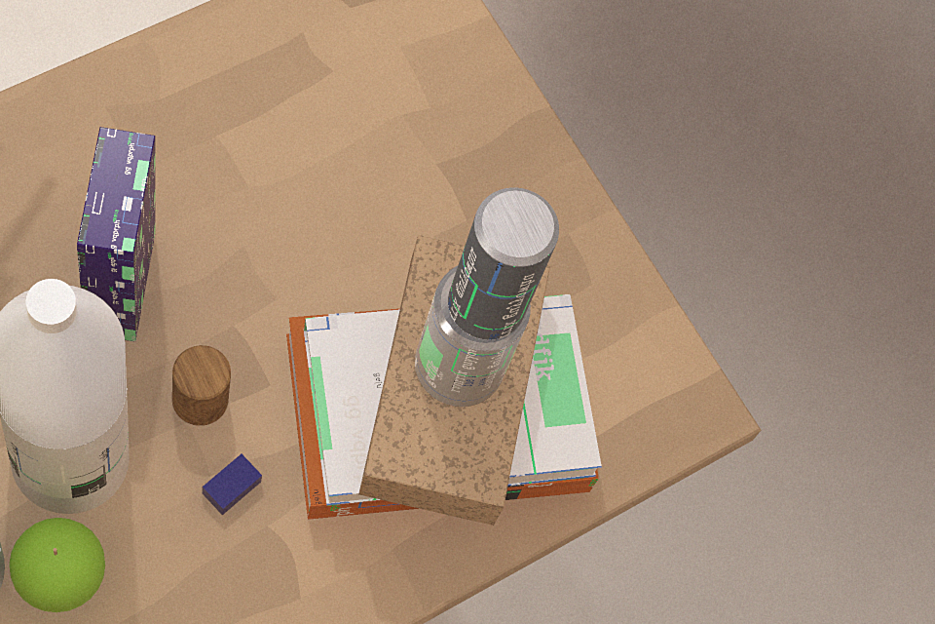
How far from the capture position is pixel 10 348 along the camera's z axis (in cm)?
130.2

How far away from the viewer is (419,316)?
59.58 inches

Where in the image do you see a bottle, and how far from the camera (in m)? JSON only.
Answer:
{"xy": [63, 397], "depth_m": 1.313}

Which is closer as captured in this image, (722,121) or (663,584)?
(663,584)

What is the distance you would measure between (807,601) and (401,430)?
3.265 feet

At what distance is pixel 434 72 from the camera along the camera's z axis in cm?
171.5

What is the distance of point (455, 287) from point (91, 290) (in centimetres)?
30.7

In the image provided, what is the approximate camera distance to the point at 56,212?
63.82 inches

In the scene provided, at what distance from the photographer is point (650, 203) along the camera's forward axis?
250.2cm

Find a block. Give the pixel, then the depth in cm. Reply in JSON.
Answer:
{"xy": [232, 484], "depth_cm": 154.1}

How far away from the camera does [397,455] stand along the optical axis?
4.826 feet

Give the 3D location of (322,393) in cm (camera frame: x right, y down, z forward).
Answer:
(-10.8, 6.0, 153.3)

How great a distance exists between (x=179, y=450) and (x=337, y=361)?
14.0 centimetres

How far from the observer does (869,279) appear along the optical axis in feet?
8.22

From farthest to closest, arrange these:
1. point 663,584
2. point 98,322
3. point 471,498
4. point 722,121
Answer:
point 722,121, point 663,584, point 471,498, point 98,322

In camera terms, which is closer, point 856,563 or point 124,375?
point 124,375

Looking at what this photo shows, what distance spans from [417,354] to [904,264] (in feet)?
3.90

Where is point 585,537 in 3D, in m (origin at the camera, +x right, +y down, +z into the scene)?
(0.134, 0.255, 2.332)

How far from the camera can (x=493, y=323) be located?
1349 mm
